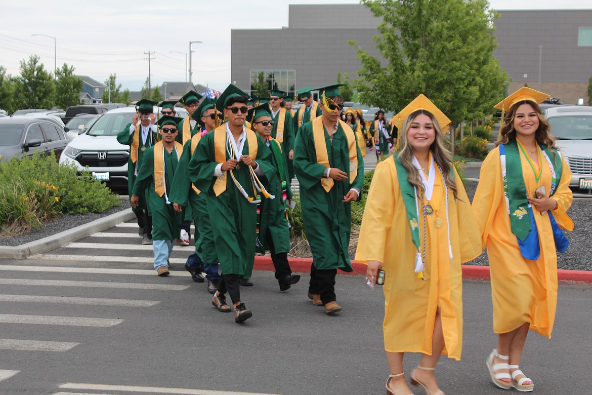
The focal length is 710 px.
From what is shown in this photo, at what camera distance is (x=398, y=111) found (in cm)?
1769

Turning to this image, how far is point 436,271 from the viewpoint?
4250mm

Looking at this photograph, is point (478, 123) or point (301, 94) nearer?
point (301, 94)

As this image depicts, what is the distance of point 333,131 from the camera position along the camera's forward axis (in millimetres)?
6984

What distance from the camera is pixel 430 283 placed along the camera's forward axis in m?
4.25

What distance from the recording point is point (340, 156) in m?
6.93

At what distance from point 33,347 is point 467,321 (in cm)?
378

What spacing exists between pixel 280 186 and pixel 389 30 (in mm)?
11148

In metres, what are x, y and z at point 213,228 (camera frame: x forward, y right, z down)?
(6.47, -0.76, 0.28)

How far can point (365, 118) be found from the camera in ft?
109

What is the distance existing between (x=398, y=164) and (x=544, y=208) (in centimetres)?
111

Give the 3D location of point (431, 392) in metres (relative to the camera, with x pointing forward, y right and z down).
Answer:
(4.34, 0.83, 1.19)

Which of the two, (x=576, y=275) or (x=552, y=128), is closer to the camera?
(x=576, y=275)

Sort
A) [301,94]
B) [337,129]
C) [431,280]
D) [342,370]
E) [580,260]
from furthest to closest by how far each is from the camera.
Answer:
[301,94]
[580,260]
[337,129]
[342,370]
[431,280]

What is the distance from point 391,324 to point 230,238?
2362 millimetres

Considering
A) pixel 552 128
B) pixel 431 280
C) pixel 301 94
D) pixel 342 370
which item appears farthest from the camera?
pixel 552 128

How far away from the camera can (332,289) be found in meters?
6.82

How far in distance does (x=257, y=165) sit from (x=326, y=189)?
734 millimetres

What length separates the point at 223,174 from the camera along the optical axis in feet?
21.2

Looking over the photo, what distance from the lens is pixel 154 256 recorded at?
29.2 feet

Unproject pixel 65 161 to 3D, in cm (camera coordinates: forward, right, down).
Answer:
(1355, -441, -69)

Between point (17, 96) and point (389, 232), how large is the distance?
42518 mm

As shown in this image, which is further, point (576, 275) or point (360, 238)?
point (576, 275)
